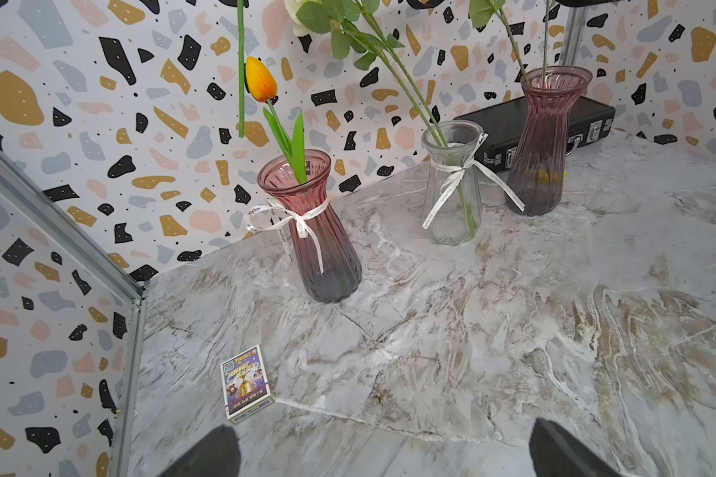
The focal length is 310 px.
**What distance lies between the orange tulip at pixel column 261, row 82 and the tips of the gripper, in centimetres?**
36.2

